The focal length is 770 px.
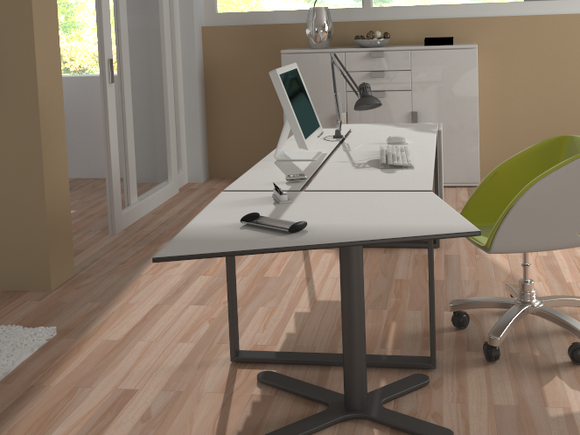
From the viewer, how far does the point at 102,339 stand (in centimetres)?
349

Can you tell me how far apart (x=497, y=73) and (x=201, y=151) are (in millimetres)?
2523

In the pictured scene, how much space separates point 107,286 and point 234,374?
130 cm

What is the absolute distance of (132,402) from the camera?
293cm

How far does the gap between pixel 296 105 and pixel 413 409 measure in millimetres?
1392

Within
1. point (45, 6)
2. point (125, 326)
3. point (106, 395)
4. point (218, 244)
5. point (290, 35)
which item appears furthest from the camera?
point (290, 35)

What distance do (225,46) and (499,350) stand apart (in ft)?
13.2

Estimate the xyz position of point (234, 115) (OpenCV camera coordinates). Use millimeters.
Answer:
(-470, -859, 6532)

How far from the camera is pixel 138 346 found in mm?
3398

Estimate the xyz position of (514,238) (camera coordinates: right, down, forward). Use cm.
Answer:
(86, 8, 295)

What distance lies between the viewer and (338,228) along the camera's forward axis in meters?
2.42

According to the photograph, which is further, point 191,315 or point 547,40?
point 547,40

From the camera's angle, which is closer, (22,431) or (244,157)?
(22,431)

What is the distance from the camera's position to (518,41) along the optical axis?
5.91 m

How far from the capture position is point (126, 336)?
350 cm

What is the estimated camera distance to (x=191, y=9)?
6.18 m

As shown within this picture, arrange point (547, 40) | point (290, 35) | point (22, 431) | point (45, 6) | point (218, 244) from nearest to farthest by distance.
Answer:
point (218, 244)
point (22, 431)
point (45, 6)
point (547, 40)
point (290, 35)

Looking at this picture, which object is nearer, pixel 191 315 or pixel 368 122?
pixel 191 315

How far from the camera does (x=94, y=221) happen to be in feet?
17.9

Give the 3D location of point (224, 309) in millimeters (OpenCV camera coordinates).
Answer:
(-304, 419, 3747)

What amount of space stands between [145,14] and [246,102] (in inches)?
52.2

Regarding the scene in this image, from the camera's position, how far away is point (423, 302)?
3.70 meters

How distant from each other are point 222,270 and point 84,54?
997 cm
